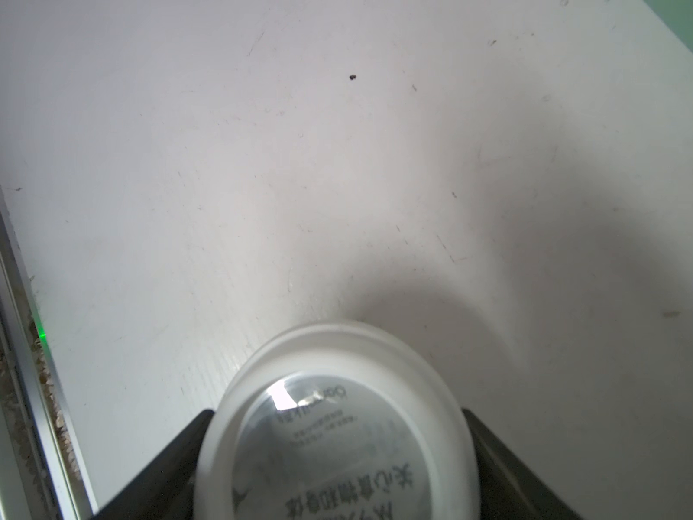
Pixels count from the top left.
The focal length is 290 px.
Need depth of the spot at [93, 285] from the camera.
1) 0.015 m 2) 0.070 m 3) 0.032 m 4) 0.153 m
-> 4)
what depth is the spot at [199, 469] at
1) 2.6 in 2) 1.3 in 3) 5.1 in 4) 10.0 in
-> 1)
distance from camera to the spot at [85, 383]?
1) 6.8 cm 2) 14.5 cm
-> 2)
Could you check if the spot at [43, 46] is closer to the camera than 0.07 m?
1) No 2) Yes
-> 1)
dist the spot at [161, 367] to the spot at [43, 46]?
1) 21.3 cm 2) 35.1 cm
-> 1)
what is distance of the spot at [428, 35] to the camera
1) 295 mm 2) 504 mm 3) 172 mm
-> 3)
